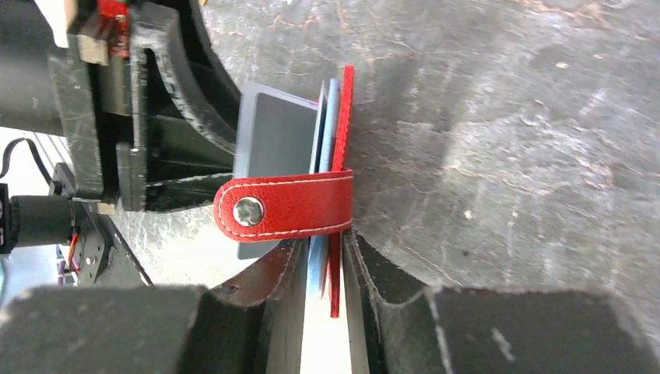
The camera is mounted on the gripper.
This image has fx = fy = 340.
1. Say the depth of pixel (651, 169).
0.126 metres
2. What's the depth to pixel (261, 264)?
0.094 metres
3. From the camera's point of view, which is nearer: pixel (54, 132) or pixel (408, 129)?
pixel (54, 132)
4. distance from pixel (243, 129) to pixel (54, 132)?
0.076 metres
5. Give the depth of pixel (616, 100) relative to the camera.
0.132 metres
6. Is pixel (243, 129) nearer than 0.36 metres to the camera or not? Write 1 for yes and 0 for no.
1
